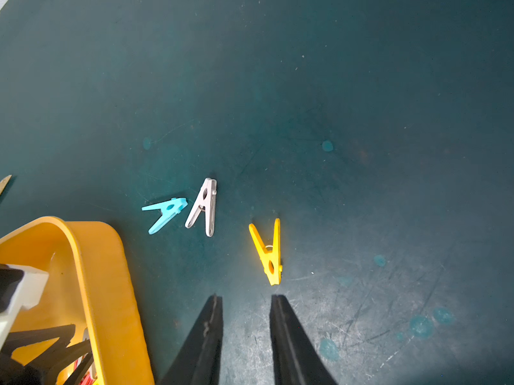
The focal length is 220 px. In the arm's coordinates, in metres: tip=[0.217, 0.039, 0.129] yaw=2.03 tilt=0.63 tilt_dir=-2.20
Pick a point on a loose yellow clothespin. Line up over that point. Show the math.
Loose yellow clothespin: pixel (269, 255)
Spot straight below the gripper: (281, 258)
Offset right in the picture ≈ -0.011 m
Offset up in the picture ≈ 0.002 m
Picture right, in the arm's axes = (cos(yaw), sin(yaw)) = (cos(2.03), sin(2.03)) = (-0.443, 0.896)
Picture up, in the arm's axes = (-sin(yaw), cos(yaw)) = (-0.896, -0.443)
Move = offset right × picture right + offset up × picture up = -0.011 × (-0.443, 0.896) + 0.002 × (-0.896, -0.443) = (0.003, -0.011) m
New position = tip + move = (0.217, 0.039) + (0.003, -0.011) = (0.220, 0.028) m
Length of the move = √(0.003² + (-0.011)²) = 0.011 m
Already lined up (within 0.02 m)? 0.011 < 0.02, so yes
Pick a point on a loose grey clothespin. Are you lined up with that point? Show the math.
Loose grey clothespin: pixel (203, 208)
Spot straight below the gripper: (281, 258)
Offset right in the picture ≈ -0.084 m
Offset up in the picture ≈ 0.045 m
Picture right, in the arm's axes = (cos(yaw), sin(yaw)) = (cos(2.03), sin(2.03)) = (-0.443, 0.896)
Picture up, in the arm's axes = (-sin(yaw), cos(yaw)) = (-0.896, -0.443)
Move = offset right × picture right + offset up × picture up = -0.084 × (-0.443, 0.896) + 0.045 × (-0.896, -0.443) = (-0.003, -0.095) m
New position = tip + move = (0.217, 0.039) + (-0.003, -0.095) = (0.214, -0.056) m
Length of the move = √((-0.003)² + (-0.095)²) = 0.095 m
Lined up (within 0.02 m)? 0.095 ≥ 0.02, so no
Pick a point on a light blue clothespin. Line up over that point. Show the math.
Light blue clothespin: pixel (165, 213)
Spot straight below the gripper: (281, 258)
Offset right in the picture ≈ -0.133 m
Offset up in the picture ≈ 0.039 m
Picture right, in the arm's axes = (cos(yaw), sin(yaw)) = (cos(2.03), sin(2.03)) = (-0.443, 0.896)
Picture up, in the arm's axes = (-sin(yaw), cos(yaw)) = (-0.896, -0.443)
Move = offset right × picture right + offset up × picture up = -0.133 × (-0.443, 0.896) + 0.039 × (-0.896, -0.443) = (0.024, -0.136) m
New position = tip + move = (0.217, 0.039) + (0.024, -0.136) = (0.241, -0.097) m
Length of the move = √(0.024² + (-0.136)²) = 0.138 m
Already lined up (within 0.02 m)? 0.138 ≥ 0.02, so no
